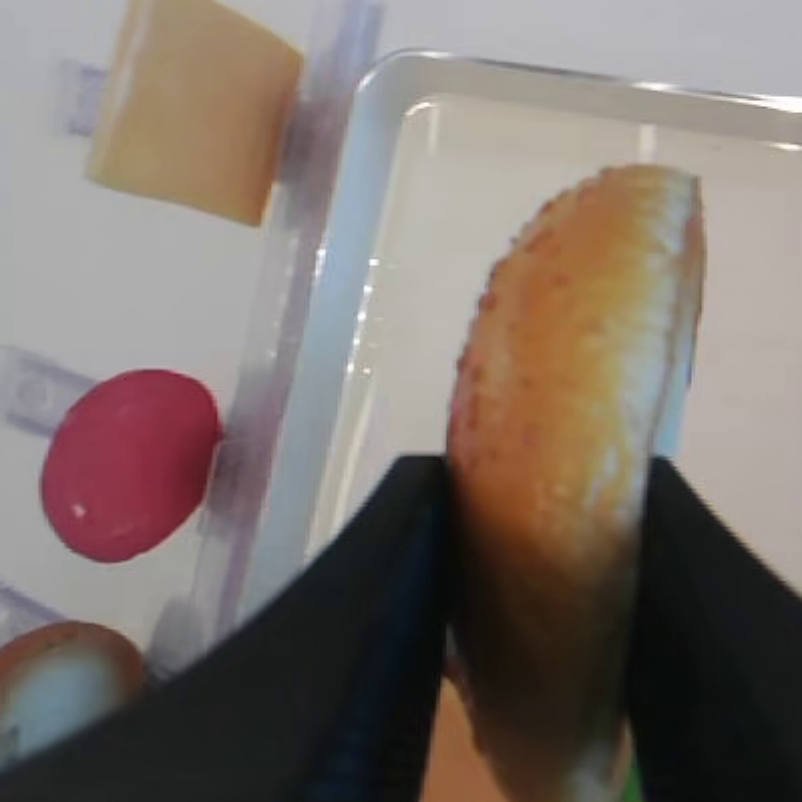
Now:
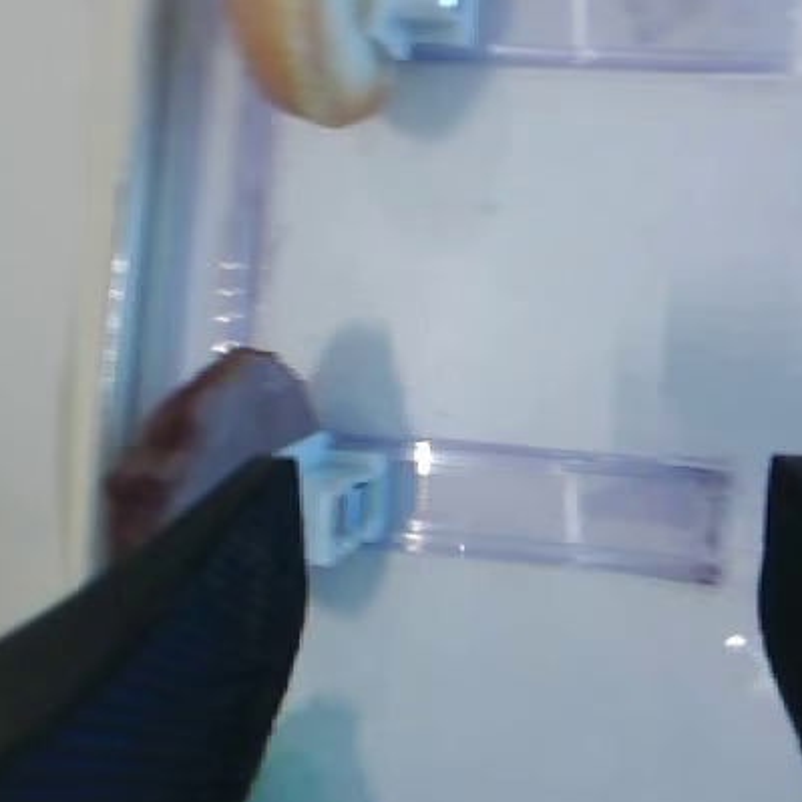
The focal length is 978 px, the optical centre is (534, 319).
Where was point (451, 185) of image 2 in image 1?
out of view
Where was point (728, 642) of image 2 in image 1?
out of view
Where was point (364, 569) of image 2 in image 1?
out of view
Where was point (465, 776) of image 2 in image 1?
out of view
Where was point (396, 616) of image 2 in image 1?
out of view
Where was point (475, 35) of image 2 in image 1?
out of view
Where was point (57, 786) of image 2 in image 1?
on the gripper
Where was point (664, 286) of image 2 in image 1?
out of view
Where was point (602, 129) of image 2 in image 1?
out of view
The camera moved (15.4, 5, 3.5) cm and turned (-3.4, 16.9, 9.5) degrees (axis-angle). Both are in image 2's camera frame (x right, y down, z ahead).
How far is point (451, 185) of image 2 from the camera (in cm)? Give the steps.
Match in image 1: out of view, so can't triangulate
Depth ~ 29.5 cm
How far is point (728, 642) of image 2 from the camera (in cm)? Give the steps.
Match in image 1: out of view, so can't triangulate
Depth ~ 29.0 cm
